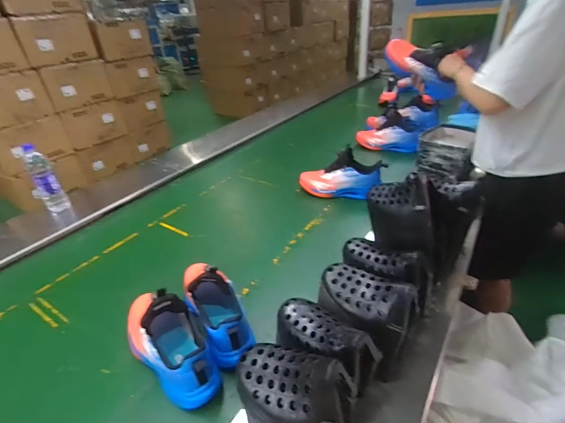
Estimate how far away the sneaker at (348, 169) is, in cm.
107.7
